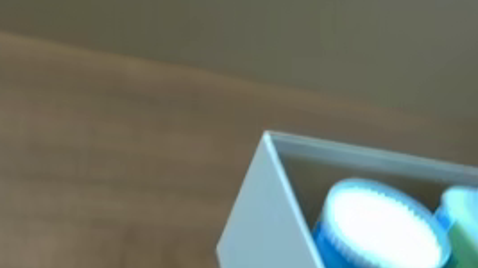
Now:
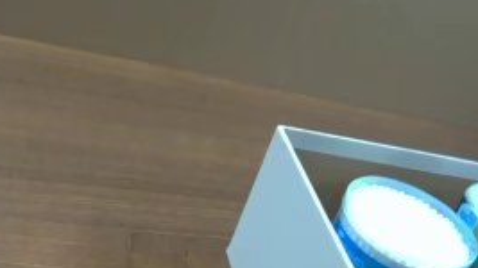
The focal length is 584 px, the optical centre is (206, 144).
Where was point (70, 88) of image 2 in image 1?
[69, 88]
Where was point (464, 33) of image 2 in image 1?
[456, 31]
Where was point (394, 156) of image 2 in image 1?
[374, 162]
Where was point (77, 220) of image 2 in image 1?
[75, 220]
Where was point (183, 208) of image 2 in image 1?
[176, 207]
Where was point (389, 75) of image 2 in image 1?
[381, 72]
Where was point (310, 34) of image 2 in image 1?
[304, 33]
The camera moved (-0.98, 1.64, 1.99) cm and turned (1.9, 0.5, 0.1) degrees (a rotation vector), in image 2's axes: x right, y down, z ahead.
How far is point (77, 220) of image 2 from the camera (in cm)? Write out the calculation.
In image 1: (75, 220)
Lens distortion: small
Corrected for the turn = (75, 220) rotated by (-1.9, -0.5, -0.1) degrees = (69, 240)
Shift in y = 240 - 220 = 20 px
Pixels from centre = 240 - 144 = 96 px
Depth = (focal length * move down - pixels from centre * move ahead) / shift = (584 * 1.64 - 96 * 1.99) / 20 = (957.76 - 191.04) / 20 = 766.72 / 20 = 38.3 cm
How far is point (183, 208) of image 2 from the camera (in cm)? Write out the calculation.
In image 1: (176, 207)
Lens distortion: small
Corrected for the turn = (176, 207) rotated by (-1.9, -0.5, -0.1) degrees = (171, 227)
Shift in y = 227 - 208 = 19 px
Pixels from centre = 227 - 144 = 83 px
Depth = (focal length * move down - pixels from centre * move ahead) / shift = (584 * 1.64 - 83 * 1.99) / 19 = (957.76 - 165.17) / 19 = 792.59 / 19 = 41.7 cm
